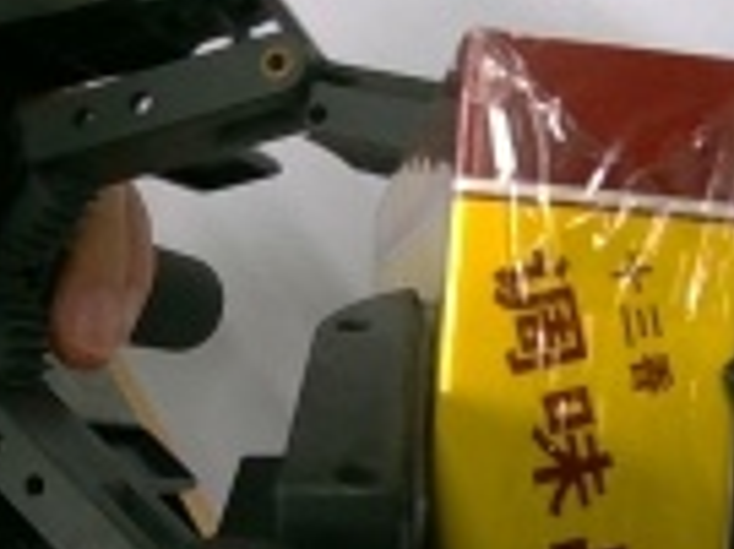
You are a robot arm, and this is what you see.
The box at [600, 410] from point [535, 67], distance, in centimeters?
2.7 centimeters
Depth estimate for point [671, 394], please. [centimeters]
8.8 centimeters
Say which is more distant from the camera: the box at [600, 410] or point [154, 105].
point [154, 105]
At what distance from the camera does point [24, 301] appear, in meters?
0.203 meters
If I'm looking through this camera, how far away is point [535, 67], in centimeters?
9.1 centimeters
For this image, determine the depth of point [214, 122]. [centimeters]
18.5 centimeters
